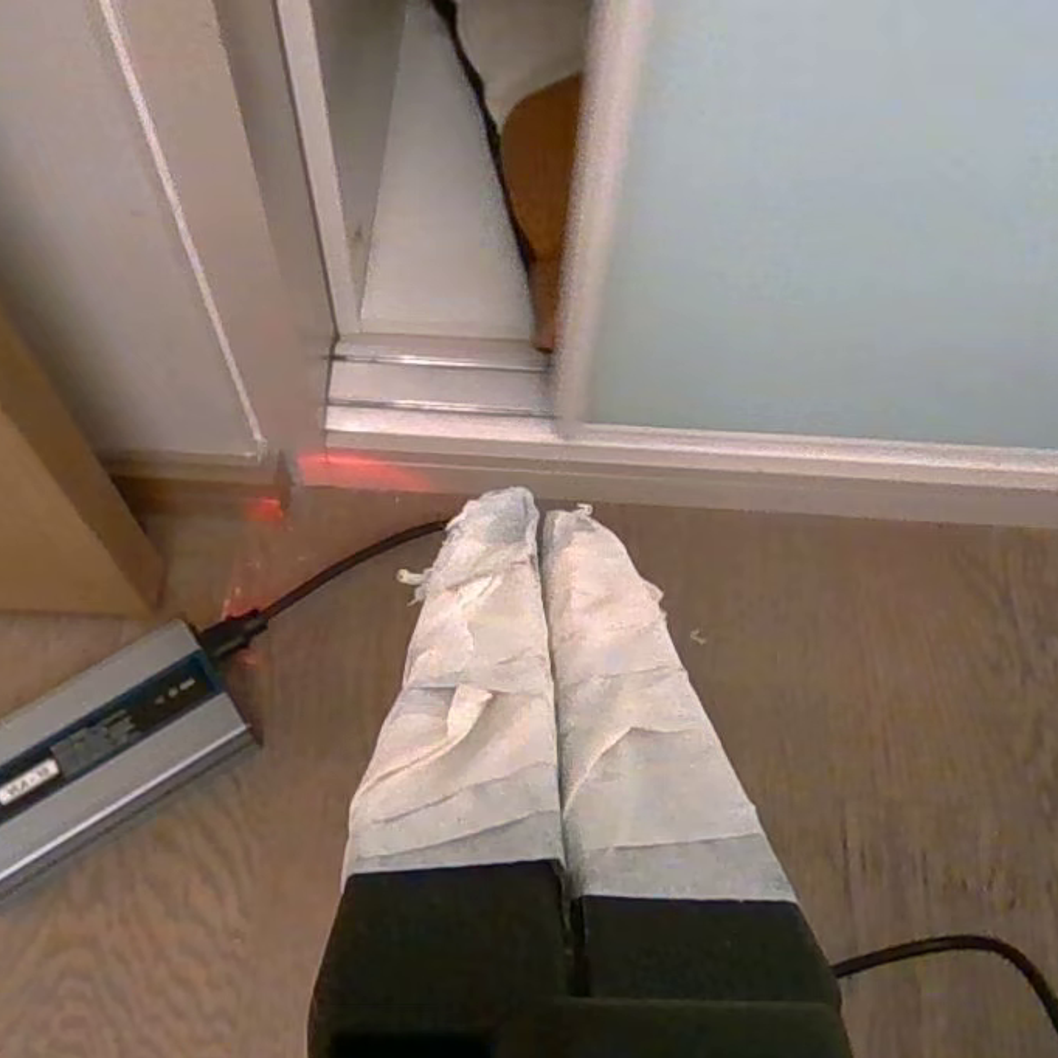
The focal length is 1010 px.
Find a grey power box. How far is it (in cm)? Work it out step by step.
Position in the image: (137, 726)
Edges: (37, 701), (111, 829)
Size in the image = √((111 − 37)² + (829 − 701)²) = 148 px
Actual size ≈ 10.2 cm
Depth = focal length × actual size ÷ size in the image = 1010 × 10.2 ÷ 148 = 69.6 cm
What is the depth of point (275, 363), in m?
0.660
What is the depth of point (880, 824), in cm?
68.4
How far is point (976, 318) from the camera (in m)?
0.592
